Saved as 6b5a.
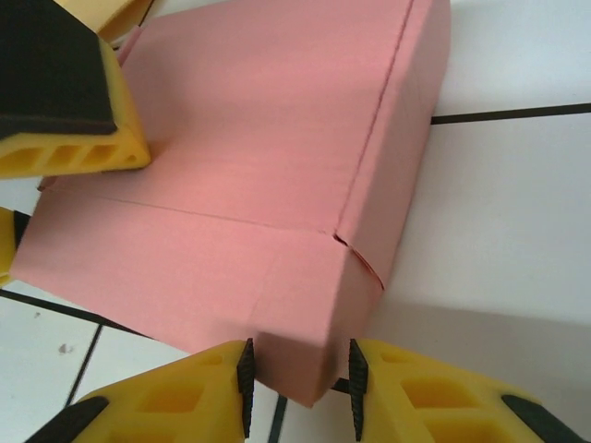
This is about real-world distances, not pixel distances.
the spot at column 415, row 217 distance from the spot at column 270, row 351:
3 inches
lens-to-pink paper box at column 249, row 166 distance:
4 inches
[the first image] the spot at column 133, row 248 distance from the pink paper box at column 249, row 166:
2 inches
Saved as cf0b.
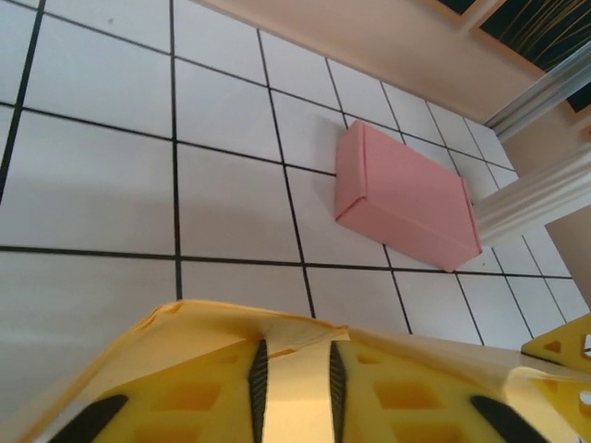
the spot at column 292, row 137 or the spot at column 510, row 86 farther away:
the spot at column 510, row 86
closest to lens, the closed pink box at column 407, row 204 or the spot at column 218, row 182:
the spot at column 218, row 182
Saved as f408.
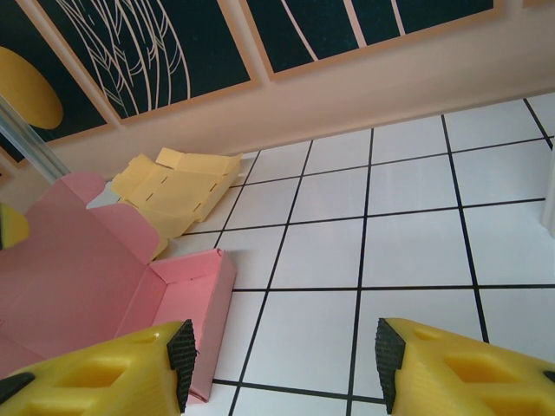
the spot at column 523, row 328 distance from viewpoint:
10 inches
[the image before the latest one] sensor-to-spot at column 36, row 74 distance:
10 inches
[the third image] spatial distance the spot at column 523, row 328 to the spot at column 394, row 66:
15 inches
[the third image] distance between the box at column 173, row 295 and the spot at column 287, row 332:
7 inches
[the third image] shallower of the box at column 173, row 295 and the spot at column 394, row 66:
the box at column 173, row 295
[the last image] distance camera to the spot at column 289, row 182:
20 inches
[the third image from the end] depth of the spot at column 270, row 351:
4 inches
